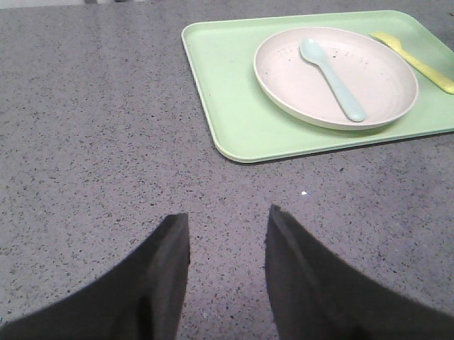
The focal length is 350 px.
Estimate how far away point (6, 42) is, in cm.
46.9
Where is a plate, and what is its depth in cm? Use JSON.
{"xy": [376, 74], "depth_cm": 45.9}
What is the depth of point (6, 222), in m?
0.299
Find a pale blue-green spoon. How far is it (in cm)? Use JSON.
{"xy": [311, 49], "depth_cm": 47.6}
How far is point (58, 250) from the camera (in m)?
0.286
